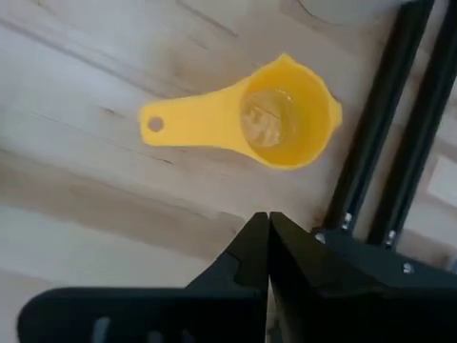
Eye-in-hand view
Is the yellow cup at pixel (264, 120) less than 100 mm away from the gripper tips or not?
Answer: no
